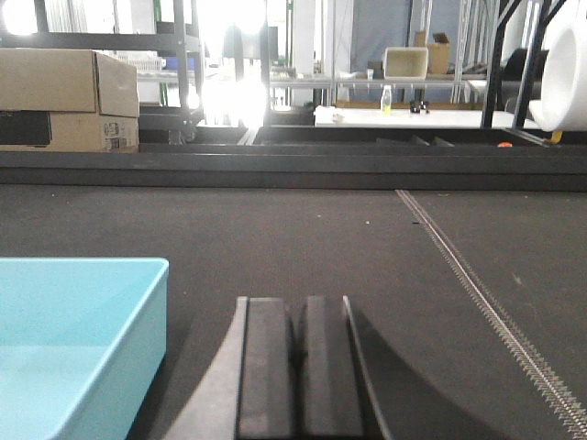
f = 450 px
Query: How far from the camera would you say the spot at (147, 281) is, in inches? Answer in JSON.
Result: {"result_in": 18.2}
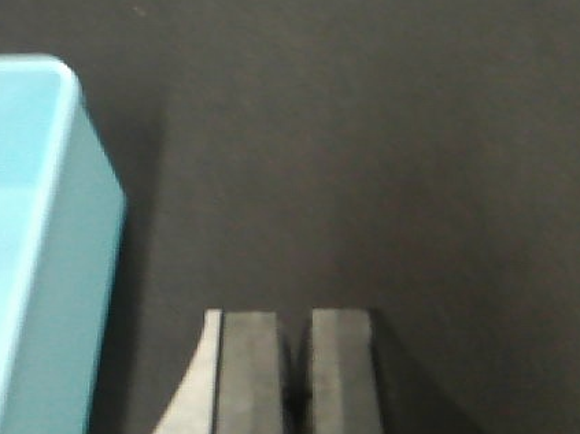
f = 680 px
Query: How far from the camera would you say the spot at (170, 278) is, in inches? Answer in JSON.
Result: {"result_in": 13.0}
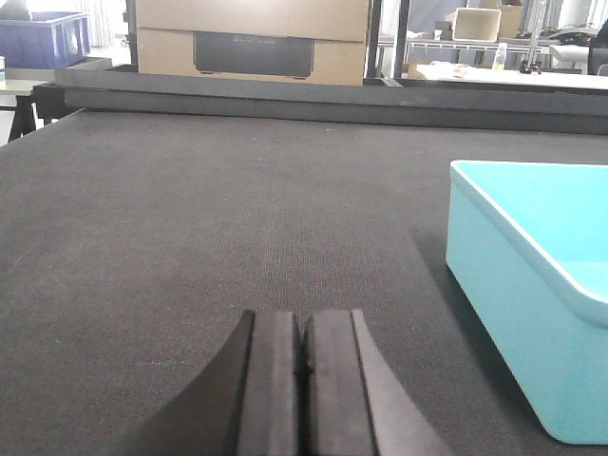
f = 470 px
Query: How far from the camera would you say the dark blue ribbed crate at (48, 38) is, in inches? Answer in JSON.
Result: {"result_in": 59.9}
